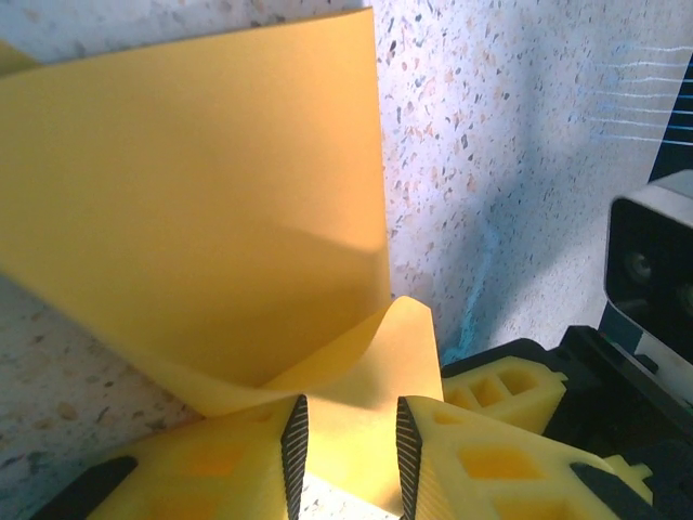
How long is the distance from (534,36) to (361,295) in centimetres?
10.8

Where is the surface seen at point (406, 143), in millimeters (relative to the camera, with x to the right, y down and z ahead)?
(15, -28, 103)

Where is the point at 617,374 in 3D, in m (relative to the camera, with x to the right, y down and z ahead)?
(0.089, 0.038, 0.137)

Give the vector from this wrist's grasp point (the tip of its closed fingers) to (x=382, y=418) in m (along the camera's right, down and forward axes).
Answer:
(0.008, 0.006, 0.012)

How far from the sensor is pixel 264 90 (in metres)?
0.07

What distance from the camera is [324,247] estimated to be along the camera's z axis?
90 mm

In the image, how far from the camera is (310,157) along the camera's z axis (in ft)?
0.26

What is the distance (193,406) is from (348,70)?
69 mm

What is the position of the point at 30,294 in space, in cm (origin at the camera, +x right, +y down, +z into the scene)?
(-3.9, 0.4, 5.2)

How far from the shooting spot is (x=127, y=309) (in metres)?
0.06

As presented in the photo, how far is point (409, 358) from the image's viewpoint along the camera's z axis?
0.342 feet

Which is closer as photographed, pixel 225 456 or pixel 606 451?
pixel 225 456

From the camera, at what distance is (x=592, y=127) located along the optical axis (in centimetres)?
23.2

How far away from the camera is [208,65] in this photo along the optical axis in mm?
60

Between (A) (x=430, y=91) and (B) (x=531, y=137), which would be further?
(B) (x=531, y=137)

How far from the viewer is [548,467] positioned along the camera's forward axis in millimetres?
61

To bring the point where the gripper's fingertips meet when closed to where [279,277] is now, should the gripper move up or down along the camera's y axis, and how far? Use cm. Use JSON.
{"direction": "up", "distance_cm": 3.1}

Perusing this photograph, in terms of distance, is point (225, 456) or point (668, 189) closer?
point (225, 456)

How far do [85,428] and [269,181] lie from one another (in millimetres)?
48

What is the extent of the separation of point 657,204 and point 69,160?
13.3 centimetres

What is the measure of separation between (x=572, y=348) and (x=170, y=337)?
14.1cm

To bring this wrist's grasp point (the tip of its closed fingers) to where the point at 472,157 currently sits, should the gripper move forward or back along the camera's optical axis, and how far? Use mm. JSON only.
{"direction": "forward", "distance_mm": 39}

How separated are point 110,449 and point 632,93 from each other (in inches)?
13.74

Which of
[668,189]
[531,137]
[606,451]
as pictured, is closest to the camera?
[668,189]

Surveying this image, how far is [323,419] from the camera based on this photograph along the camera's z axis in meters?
0.09

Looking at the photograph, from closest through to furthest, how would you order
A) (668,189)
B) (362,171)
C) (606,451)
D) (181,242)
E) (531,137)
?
(181,242) → (362,171) → (668,189) → (606,451) → (531,137)

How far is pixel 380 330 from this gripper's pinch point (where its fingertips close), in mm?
19
